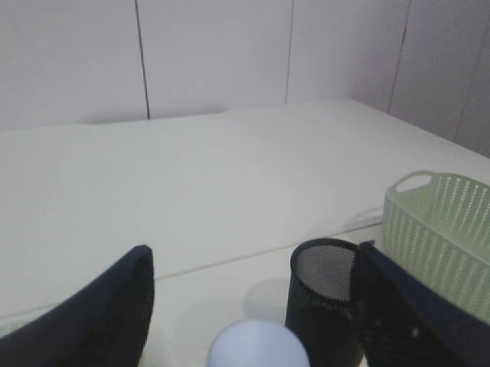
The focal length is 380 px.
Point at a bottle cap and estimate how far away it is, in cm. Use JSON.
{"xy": [256, 352], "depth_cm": 14.0}
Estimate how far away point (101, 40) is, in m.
0.810
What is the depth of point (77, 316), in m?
0.078
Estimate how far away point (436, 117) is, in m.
1.253
